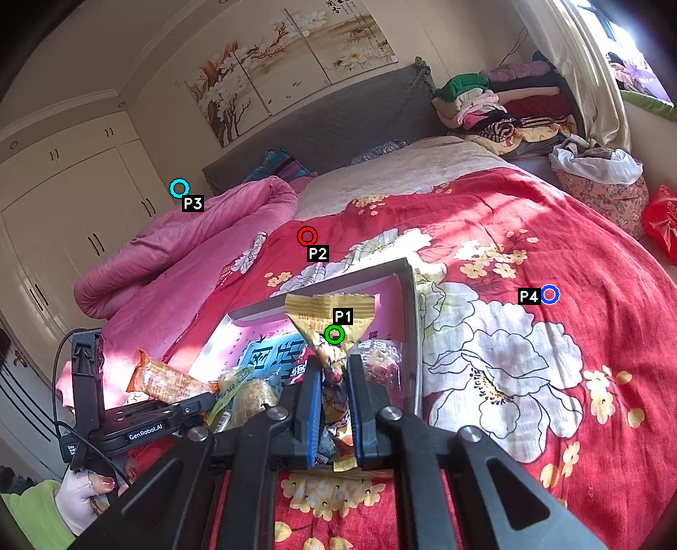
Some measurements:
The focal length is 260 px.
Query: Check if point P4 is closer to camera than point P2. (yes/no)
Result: Yes.
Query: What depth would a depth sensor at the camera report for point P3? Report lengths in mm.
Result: 2343 mm.
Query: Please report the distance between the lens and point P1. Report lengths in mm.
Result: 116 mm.
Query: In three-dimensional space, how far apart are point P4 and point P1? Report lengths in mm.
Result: Estimated: 208 mm.
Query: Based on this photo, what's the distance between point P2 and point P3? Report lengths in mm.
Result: Roughly 2643 mm.
